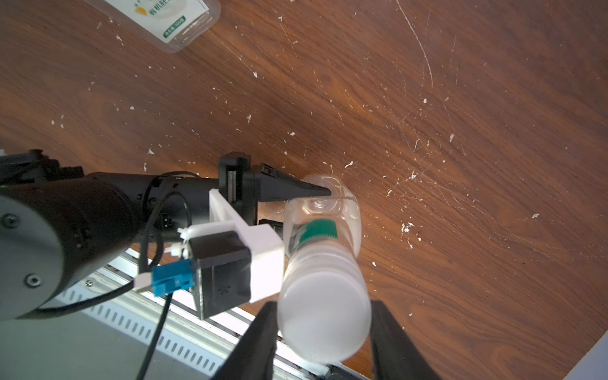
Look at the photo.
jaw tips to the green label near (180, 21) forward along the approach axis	21.0cm
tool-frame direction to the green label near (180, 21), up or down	up
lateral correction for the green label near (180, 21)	left
